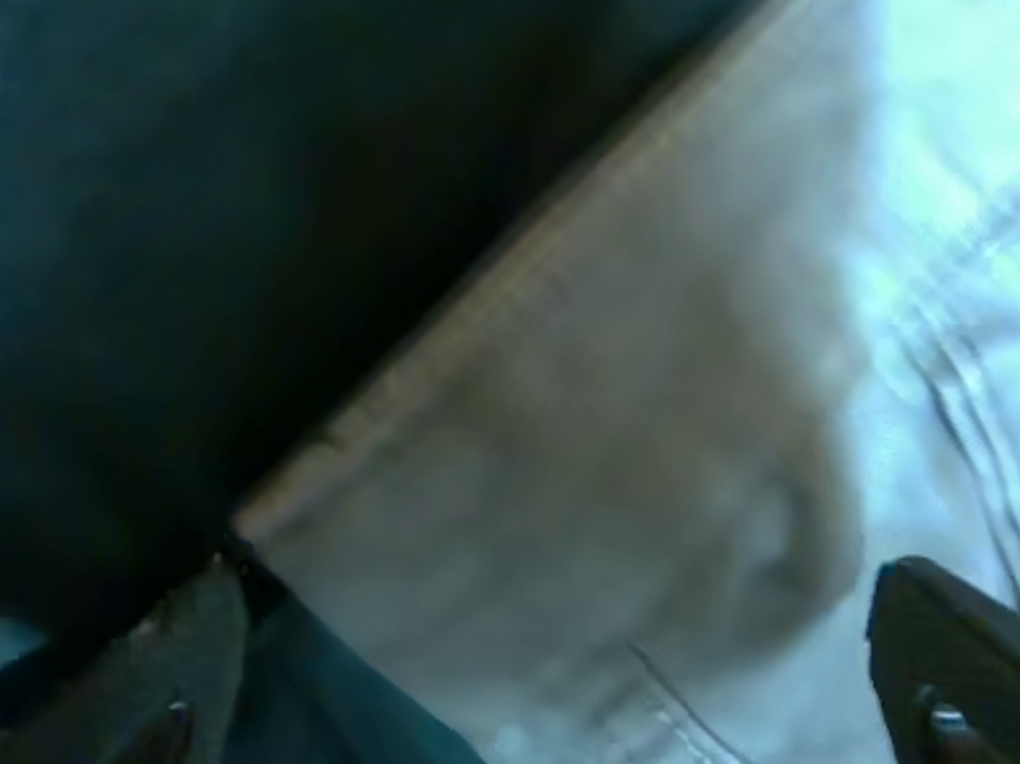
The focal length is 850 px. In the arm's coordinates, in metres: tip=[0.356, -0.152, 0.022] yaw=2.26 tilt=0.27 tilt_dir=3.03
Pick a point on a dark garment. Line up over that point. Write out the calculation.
Dark garment: pixel (309, 30)
Where the gripper would land: (547, 582)
Offset right in the picture ≈ -0.024 m
Offset up in the picture ≈ 0.062 m
Picture right, in the arm's axes = (cos(yaw), sin(yaw)) = (cos(2.26), sin(2.26)) = (-0.636, 0.772)
Picture up, in the arm's axes = (-sin(yaw), cos(yaw)) = (-0.772, -0.636)
Move = offset right × picture right + offset up × picture up = -0.024 × (-0.636, 0.772) + 0.062 × (-0.772, -0.636) = (-0.033, -0.058) m
Goal = tip + move = (0.356, -0.152) + (-0.033, -0.058) = (0.323, -0.210) m
Length of the move = √((-0.033)² + (-0.058)²) = 0.067 m
Lined up before moving (within 0.02 m)? 0.067 ≥ 0.02, so no
